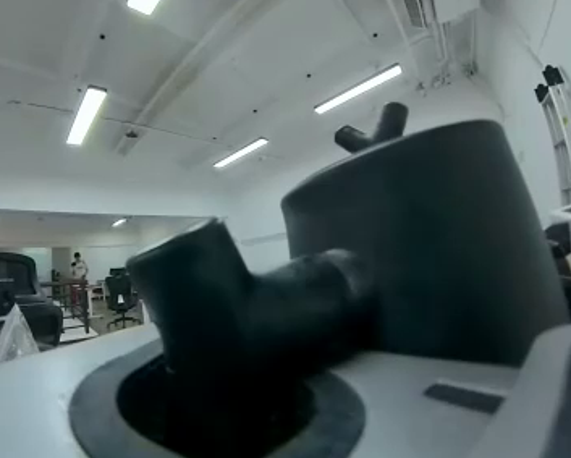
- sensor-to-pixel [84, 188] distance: 3.4 metres
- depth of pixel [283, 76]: 3.4 metres
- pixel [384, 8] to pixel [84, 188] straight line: 5.5 metres
